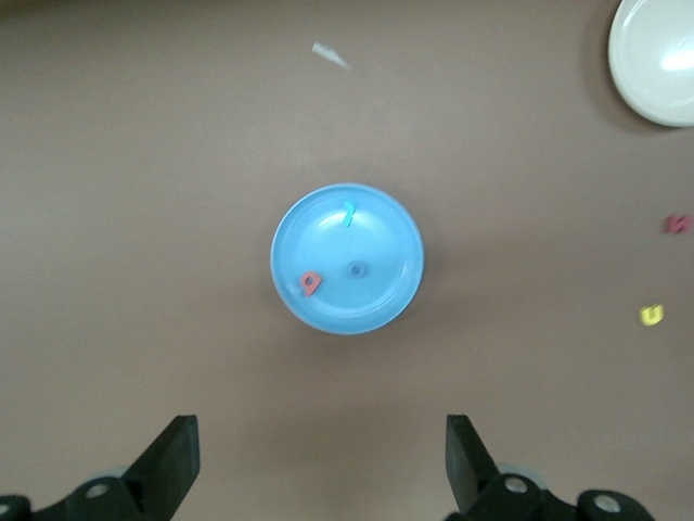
How far into the scene is the spot at pixel 670,85, counting from the camera? A rough figure will do.
Answer: About 521 mm.
Tell me how far into the scene the spot at pixel 323,180 sits, measured from the camera. A rough figure will do.
Answer: The depth is 554 mm.
How far does the spot at pixel 670,85 sit from the spot at pixel 89,246? A rough figure will do.
Answer: Approximately 787 mm.
